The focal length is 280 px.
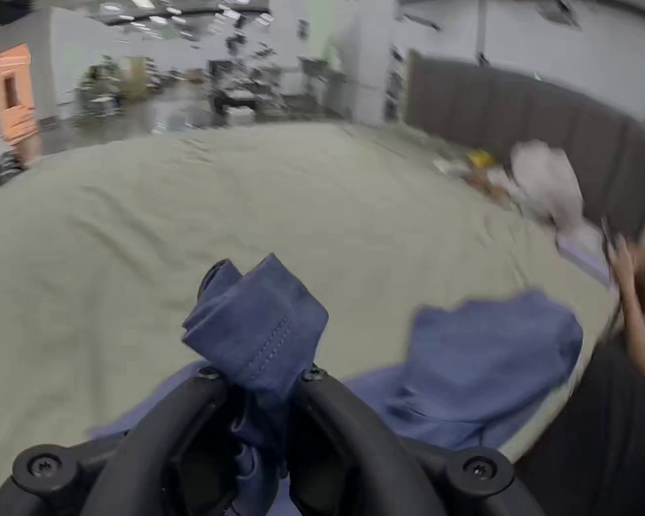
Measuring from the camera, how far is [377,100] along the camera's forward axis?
2.703 meters

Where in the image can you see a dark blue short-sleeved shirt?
(254,332)

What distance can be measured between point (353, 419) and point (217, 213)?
40.6cm

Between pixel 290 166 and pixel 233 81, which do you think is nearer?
pixel 290 166

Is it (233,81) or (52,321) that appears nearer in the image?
(52,321)

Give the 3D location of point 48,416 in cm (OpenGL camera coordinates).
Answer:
(-21.4, -14.3, -13.1)

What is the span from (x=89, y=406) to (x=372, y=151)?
86.1 cm

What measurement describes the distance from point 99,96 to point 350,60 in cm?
486.2

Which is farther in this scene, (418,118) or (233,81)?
(233,81)

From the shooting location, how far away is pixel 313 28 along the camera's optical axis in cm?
332.2

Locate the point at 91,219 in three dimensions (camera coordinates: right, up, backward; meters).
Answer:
(-0.387, 0.059, -0.360)

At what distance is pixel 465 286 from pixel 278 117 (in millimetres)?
3952

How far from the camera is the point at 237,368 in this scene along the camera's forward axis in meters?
0.082

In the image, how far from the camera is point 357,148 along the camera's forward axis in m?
0.808

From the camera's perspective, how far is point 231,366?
82mm

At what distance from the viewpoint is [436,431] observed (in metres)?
0.172

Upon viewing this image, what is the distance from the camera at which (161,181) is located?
499mm

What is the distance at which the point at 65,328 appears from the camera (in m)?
0.200
